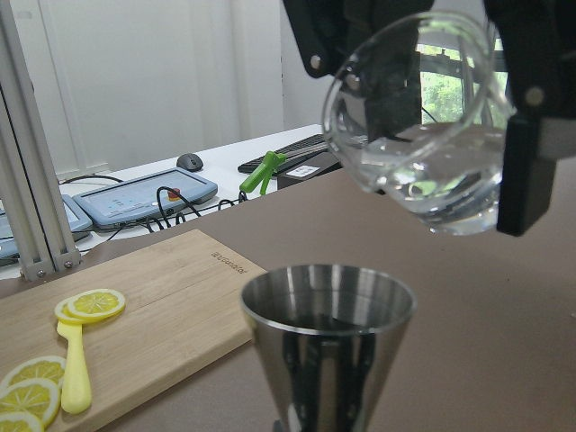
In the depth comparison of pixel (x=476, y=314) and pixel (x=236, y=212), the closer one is pixel (x=476, y=314).
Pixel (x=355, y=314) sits 12.9 cm from the camera.
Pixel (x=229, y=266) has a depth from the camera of 53.1 cm.
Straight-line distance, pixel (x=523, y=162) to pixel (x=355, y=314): 7.5 cm.
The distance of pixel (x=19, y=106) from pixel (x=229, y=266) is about 30.2 cm.
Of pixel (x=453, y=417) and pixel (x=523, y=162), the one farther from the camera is pixel (x=453, y=417).
